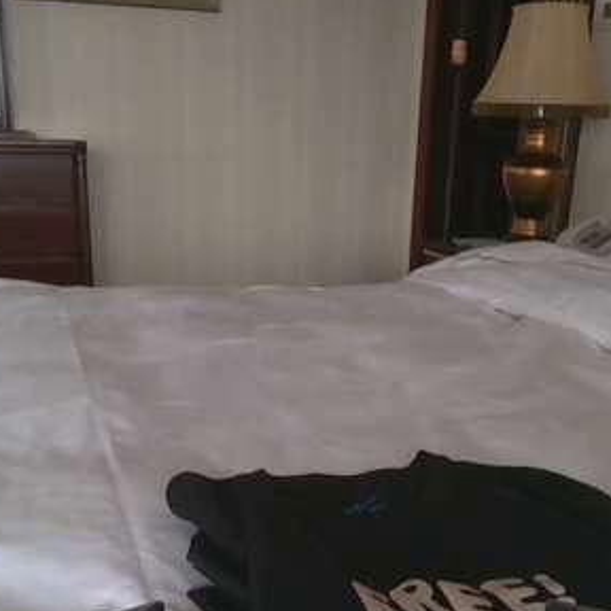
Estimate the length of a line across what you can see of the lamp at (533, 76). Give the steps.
Real size ≈ 57.8 cm
Edges: (518, 5), (558, 192)
Apparent size = √((558 − 518)² + (192 − 5)²) = 191 px
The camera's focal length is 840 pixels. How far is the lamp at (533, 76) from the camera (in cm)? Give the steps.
Distance = focal length × real size / apparent size = 840 × 57.8 / 191 = 254.2 cm
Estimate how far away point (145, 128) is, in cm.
348.2
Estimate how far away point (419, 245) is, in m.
3.979
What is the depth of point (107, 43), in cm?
333.0
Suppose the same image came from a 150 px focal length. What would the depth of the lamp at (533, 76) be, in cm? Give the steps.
Distance = focal length × real size / apparent size = 150 × 57.8 / 191 = 45.4 cm
